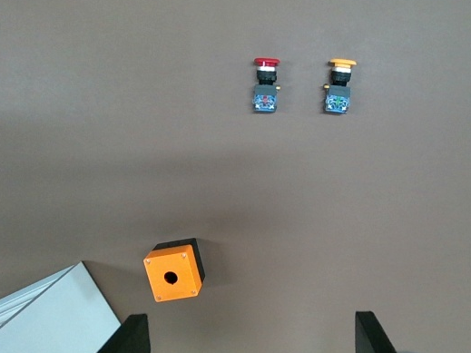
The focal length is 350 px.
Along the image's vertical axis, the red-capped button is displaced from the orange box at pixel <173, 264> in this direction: up.
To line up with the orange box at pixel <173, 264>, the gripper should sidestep left.
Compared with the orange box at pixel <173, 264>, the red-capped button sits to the right in the photo.
